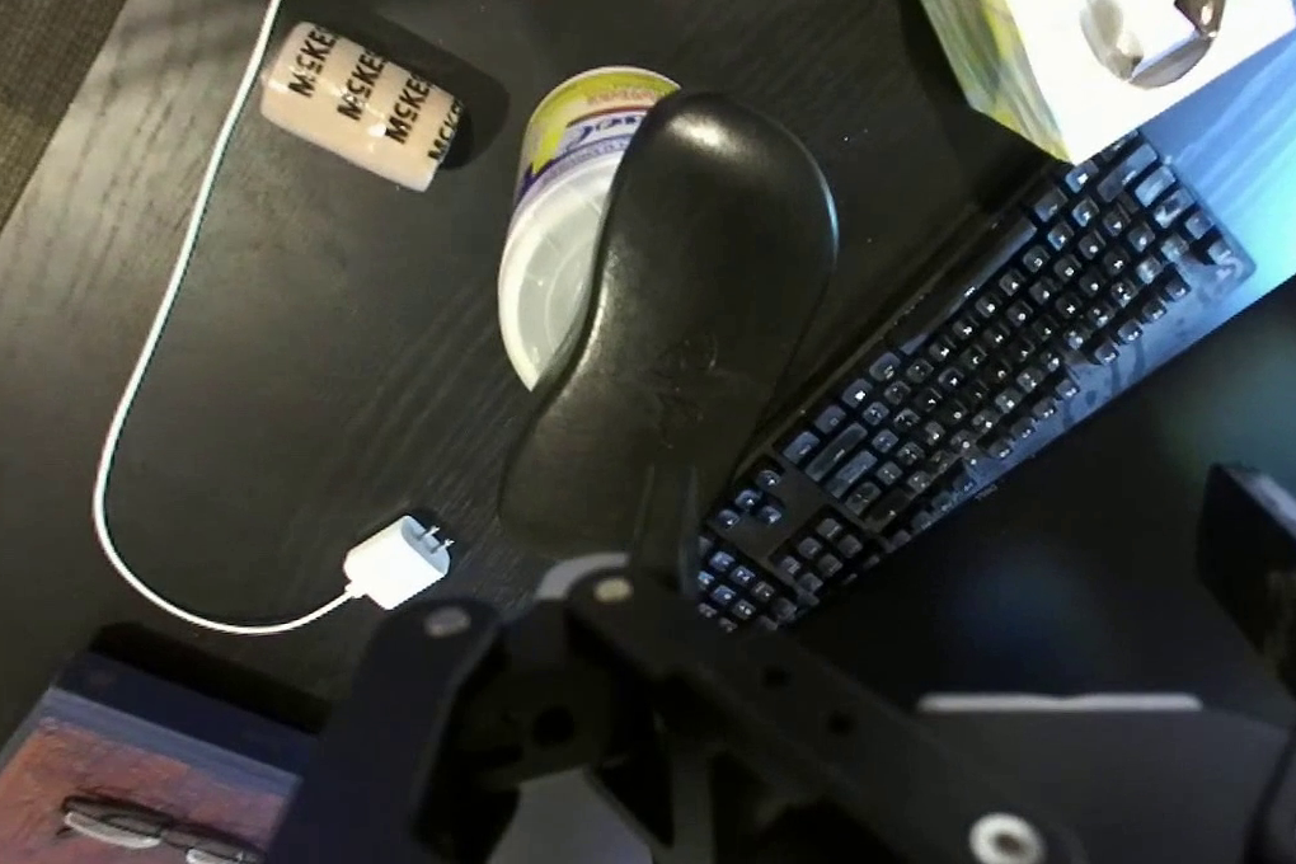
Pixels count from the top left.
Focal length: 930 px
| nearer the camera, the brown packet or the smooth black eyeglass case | The smooth black eyeglass case. |
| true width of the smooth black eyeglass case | 6.3 centimetres. |
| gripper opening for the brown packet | 5.1 centimetres. |
